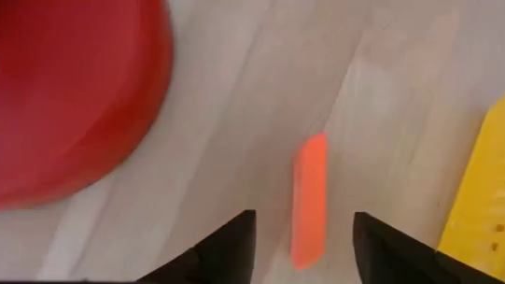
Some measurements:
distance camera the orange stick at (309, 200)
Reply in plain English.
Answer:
I'd estimate 13.9 cm.
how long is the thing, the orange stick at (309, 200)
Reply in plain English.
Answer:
Best guess, 6.3 cm.
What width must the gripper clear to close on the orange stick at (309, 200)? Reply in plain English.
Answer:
About 1.6 cm across.
